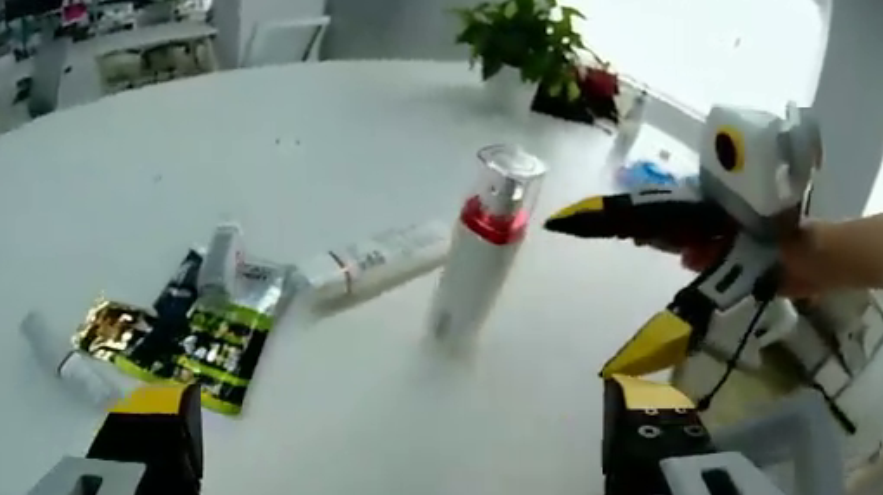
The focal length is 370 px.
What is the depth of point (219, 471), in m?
0.18
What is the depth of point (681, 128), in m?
1.51
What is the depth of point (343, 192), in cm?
46.2
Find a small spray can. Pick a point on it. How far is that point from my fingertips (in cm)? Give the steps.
Where the fingertips would meet: pixel (382, 371), depth ≈ 12.4 cm
Small spray can: pixel (494, 222), depth ≈ 21.7 cm
Forward = object depth − fingertip depth = 21.7 − 12.4 = 9.3 cm
Right of the fingertips ≈ 6.6 cm
Down from the fingertips ≈ -5.5 cm
Distance = √(forward² + right² + down²) = √(9.3² + 6.6² + (-5.5)²) = 12.7 cm
